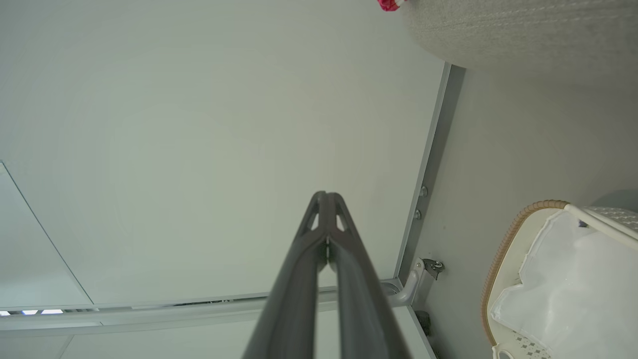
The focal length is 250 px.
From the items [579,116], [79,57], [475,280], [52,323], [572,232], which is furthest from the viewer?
[52,323]

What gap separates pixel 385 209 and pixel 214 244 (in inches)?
23.05

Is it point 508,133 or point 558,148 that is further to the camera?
point 508,133

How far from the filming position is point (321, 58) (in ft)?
1.933

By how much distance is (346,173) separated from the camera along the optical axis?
747 mm

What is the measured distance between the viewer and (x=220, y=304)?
84.9 cm

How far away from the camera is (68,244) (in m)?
0.731

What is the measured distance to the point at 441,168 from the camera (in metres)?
0.780

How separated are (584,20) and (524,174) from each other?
1.552 feet

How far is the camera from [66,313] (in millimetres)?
775

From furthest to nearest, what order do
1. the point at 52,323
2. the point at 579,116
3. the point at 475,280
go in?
1. the point at 52,323
2. the point at 475,280
3. the point at 579,116

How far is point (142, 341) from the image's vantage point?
0.747m

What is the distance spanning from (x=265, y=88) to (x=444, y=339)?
95.1 cm

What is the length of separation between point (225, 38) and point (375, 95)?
0.386 meters

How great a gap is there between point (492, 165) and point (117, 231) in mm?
1070

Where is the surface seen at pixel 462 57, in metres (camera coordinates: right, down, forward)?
(0.167, -0.141, 0.279)

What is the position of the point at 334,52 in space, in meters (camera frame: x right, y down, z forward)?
(0.039, -0.305, 0.585)

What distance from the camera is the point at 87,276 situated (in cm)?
80.6

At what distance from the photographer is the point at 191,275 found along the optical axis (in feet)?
2.848

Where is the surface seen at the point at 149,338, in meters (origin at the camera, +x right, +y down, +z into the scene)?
(-0.543, 0.512, 0.756)

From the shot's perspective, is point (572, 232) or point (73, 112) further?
point (73, 112)

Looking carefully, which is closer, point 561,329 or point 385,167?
point 561,329

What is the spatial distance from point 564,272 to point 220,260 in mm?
882
